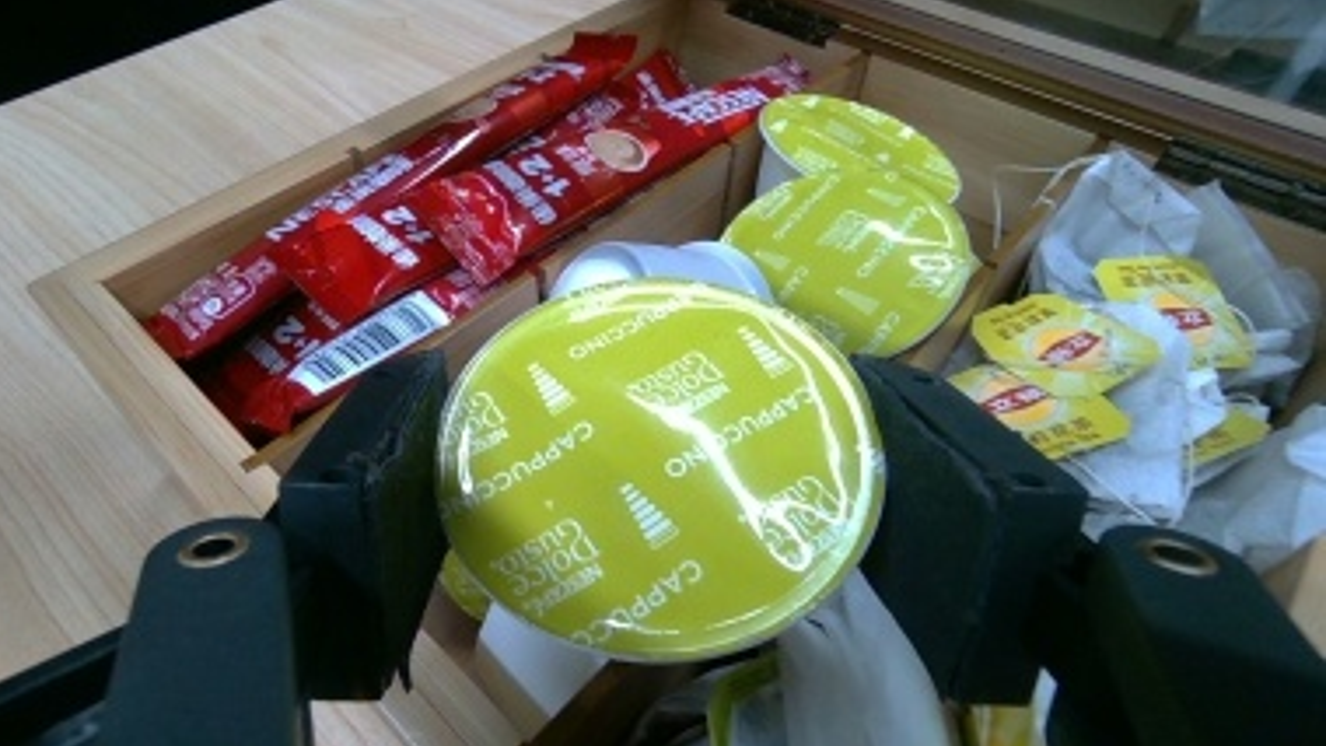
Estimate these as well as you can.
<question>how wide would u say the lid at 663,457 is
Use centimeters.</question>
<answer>4.6 cm</answer>
